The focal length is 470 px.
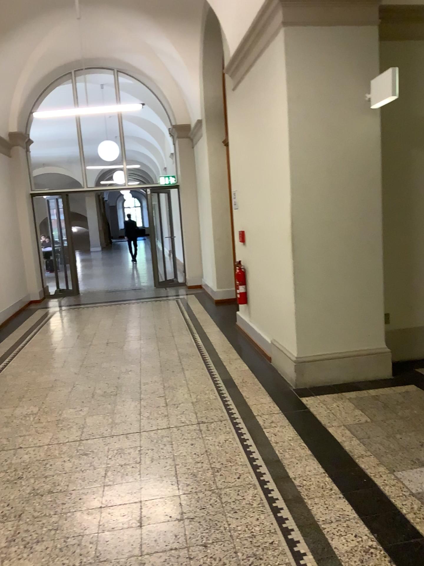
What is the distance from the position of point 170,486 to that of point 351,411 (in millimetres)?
1431

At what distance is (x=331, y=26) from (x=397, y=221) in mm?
1677

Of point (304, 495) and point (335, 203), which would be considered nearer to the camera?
point (304, 495)

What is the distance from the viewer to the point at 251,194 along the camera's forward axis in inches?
190

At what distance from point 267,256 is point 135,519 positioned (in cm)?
272

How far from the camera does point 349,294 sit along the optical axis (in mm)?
3832

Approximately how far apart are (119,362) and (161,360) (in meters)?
0.43

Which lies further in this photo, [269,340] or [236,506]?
[269,340]

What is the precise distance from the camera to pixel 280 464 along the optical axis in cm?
265

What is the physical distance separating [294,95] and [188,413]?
8.25 feet

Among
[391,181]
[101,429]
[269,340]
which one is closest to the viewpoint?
[101,429]

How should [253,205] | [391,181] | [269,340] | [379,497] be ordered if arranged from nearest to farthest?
[379,497], [391,181], [269,340], [253,205]

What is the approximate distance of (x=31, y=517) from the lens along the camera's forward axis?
2.35m

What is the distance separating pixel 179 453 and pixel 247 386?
1.13 m

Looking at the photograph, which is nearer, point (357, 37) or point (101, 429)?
point (101, 429)

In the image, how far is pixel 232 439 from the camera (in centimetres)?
299

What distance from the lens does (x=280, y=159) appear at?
12.1 feet

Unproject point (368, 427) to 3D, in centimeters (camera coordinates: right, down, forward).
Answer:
(101, 94, 303)

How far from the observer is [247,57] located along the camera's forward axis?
4332 millimetres

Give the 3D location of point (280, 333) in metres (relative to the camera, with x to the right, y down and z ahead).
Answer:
(0.60, 0.46, 4.15)

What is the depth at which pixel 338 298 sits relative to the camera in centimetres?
382

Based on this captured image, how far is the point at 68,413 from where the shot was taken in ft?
11.8

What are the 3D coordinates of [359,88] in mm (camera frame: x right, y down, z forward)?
(1143, -1497, 3641)
